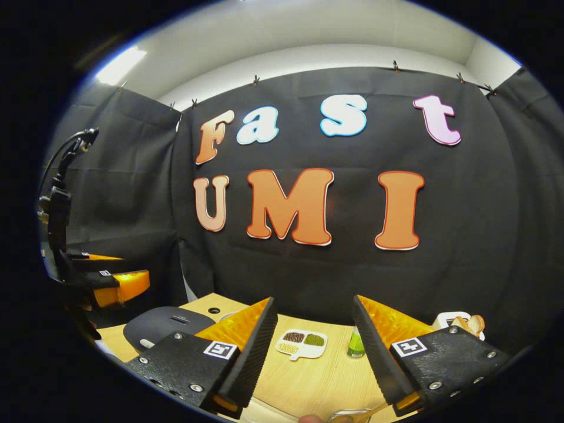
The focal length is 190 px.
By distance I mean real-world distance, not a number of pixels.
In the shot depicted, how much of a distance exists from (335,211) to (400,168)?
28.6cm

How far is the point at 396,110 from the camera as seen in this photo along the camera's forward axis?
522mm

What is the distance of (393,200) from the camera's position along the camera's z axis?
0.53 meters

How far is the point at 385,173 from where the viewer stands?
1.778 feet

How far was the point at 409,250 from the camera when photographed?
19.70 inches

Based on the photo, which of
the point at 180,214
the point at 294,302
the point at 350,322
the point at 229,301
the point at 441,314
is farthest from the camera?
the point at 180,214

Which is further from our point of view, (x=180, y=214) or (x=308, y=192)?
(x=180, y=214)

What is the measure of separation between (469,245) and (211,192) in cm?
111.0

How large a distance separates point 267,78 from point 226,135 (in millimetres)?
427

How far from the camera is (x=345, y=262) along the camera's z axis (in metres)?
0.60

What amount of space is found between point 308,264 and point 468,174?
716mm

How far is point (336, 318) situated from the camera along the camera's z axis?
61.2 cm

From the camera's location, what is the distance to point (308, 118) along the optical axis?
66.8cm

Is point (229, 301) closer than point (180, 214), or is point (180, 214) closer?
point (229, 301)

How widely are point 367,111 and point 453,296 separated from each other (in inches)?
34.10

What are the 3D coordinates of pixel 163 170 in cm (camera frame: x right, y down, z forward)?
(-73.5, -27.9, 95.4)

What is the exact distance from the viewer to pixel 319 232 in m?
0.64

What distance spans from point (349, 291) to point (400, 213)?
36.1cm

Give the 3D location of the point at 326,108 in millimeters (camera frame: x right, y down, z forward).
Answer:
(162, -471, 638)

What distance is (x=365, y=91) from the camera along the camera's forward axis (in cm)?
57.5

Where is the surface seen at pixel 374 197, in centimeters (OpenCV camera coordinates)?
(30.0, -5.3, 55.9)

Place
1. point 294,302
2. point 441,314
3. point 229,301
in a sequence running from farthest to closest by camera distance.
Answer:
point 229,301
point 294,302
point 441,314
